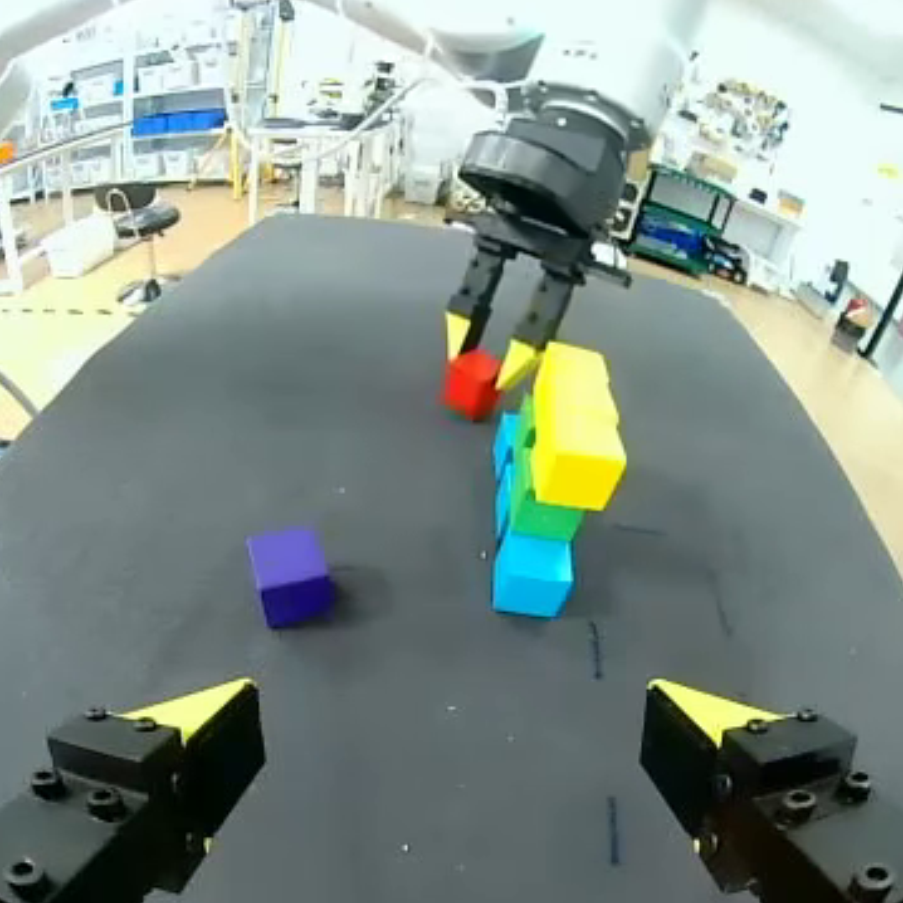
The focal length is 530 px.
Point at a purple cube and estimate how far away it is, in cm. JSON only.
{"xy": [293, 572], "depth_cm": 20.9}
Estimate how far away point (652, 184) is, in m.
3.393
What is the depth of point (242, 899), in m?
0.136
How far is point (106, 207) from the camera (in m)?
1.556
